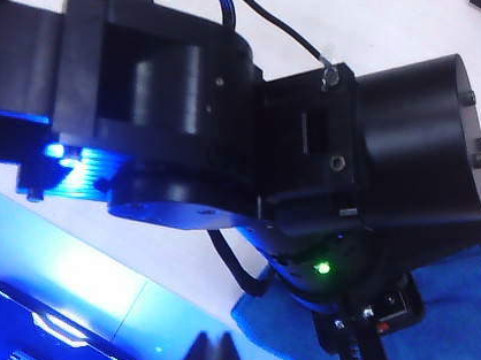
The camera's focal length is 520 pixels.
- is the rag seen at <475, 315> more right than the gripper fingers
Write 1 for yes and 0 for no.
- 1
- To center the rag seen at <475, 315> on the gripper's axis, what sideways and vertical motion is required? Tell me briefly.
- Go 5.6 in to the right and 7.6 in down.
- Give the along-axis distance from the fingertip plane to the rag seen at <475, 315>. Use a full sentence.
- In the gripper's forward direction, the gap from the tips to the rag seen at <475, 315> measures 6.6 in.
